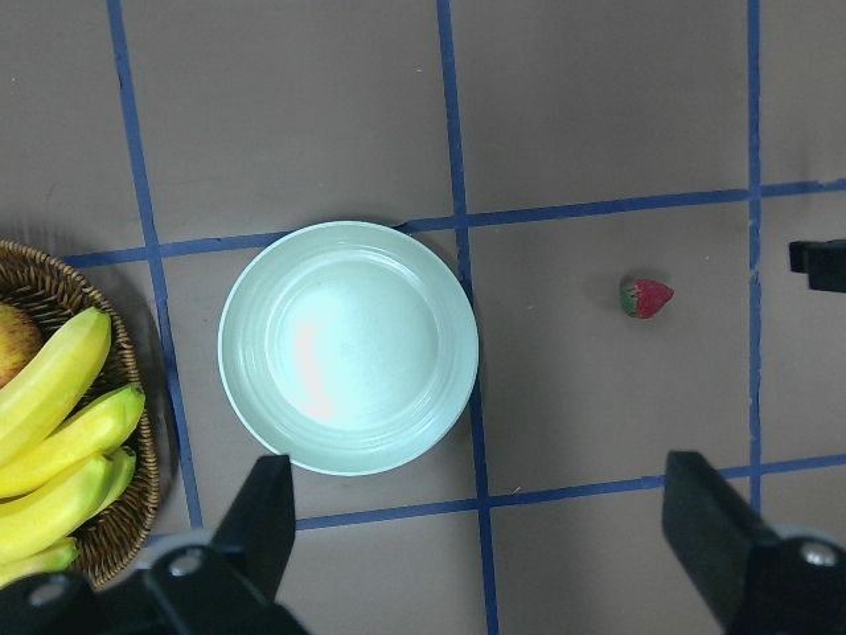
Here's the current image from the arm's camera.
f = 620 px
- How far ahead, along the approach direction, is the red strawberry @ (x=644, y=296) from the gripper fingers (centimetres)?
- 32.3 centimetres
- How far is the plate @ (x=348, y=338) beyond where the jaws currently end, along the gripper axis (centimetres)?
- 32.2 centimetres
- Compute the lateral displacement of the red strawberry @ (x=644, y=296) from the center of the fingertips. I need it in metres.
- 0.143 metres right
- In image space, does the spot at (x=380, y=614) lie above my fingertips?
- no
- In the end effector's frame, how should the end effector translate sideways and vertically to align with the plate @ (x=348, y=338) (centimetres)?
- 8.6 centimetres left, 4.7 centimetres down
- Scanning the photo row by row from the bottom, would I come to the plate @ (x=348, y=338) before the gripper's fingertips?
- no
